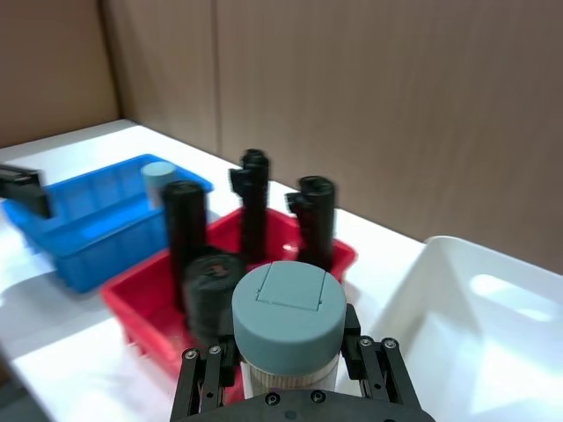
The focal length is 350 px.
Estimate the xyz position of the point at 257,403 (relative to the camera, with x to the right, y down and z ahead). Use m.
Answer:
(-0.007, 0.059, 0.106)

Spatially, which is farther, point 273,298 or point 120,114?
point 120,114

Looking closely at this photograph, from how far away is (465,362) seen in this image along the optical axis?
1.245 feet

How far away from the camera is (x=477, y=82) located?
0.43 meters

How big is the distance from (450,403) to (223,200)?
461mm

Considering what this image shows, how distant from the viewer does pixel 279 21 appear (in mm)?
561

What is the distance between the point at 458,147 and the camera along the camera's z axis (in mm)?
472

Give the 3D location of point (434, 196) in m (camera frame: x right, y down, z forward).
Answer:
(0.233, -0.023, 0.522)

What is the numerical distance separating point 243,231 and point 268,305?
0.34m

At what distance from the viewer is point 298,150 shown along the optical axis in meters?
0.64

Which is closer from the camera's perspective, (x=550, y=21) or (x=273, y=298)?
(x=273, y=298)

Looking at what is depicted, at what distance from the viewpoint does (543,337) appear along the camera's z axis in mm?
361

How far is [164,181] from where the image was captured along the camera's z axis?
21.14 inches

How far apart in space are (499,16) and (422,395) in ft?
1.39

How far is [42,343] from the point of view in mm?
375

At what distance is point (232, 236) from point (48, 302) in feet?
0.78

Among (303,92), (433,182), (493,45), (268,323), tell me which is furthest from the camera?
(303,92)

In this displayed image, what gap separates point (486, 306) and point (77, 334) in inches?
18.13

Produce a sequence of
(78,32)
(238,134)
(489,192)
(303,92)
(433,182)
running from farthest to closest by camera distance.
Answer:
(78,32)
(238,134)
(303,92)
(433,182)
(489,192)

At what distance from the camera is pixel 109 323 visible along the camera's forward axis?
0.40 meters

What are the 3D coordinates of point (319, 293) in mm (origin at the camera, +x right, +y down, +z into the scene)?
(16, 33, 140)

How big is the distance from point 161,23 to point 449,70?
1.906ft
